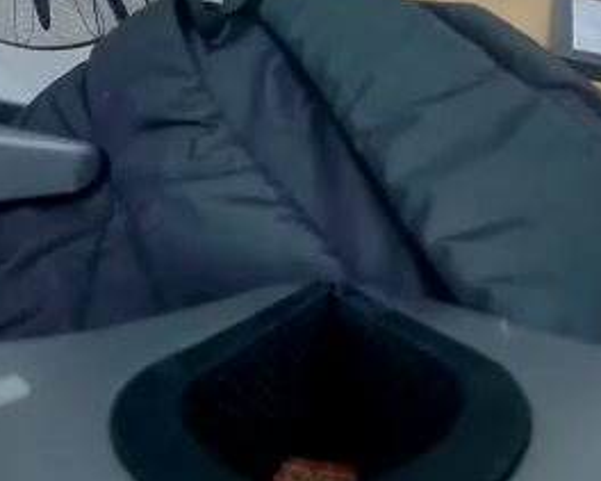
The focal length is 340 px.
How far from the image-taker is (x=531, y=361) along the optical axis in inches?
2.63

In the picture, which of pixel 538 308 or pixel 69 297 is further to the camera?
pixel 69 297

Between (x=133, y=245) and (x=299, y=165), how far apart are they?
0.075 metres

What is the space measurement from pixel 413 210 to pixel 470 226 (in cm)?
1.8

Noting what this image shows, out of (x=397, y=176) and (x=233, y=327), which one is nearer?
(x=233, y=327)

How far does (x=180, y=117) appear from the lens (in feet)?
0.532

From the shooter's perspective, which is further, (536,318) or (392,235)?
(392,235)

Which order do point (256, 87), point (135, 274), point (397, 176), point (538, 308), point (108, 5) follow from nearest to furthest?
point (538, 308) → point (397, 176) → point (135, 274) → point (256, 87) → point (108, 5)

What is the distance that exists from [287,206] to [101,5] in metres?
0.915

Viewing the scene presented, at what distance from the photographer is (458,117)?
0.356 ft

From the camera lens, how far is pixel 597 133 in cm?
9.1

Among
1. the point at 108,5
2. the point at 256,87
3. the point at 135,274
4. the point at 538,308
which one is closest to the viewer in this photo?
the point at 538,308

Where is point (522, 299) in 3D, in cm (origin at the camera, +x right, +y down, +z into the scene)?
(5.3, 1.7, 7.7)

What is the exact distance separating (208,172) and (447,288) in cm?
10.4

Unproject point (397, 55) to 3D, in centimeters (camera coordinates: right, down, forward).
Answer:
(4.2, -7.8, 13.0)

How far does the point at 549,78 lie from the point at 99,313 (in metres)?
0.201

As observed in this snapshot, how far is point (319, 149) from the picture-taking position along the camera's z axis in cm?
14.4

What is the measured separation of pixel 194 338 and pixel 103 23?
3.155 ft

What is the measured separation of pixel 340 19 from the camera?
0.490ft

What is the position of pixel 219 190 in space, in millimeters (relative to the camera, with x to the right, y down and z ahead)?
(-33, -19, 139)

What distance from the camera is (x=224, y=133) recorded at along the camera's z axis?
0.155 m

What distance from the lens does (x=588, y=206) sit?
8.0cm

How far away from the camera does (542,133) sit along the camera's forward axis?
95mm
